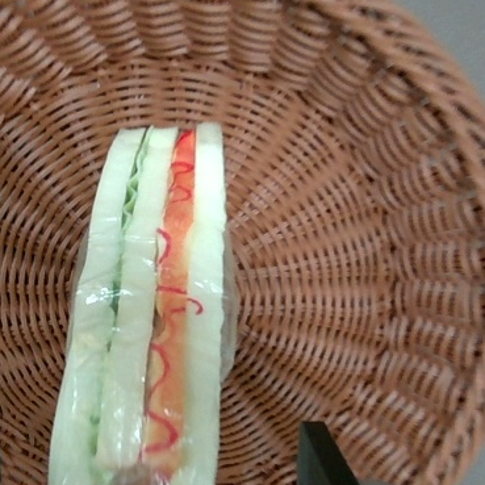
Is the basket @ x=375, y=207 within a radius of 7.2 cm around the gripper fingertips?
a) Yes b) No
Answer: b
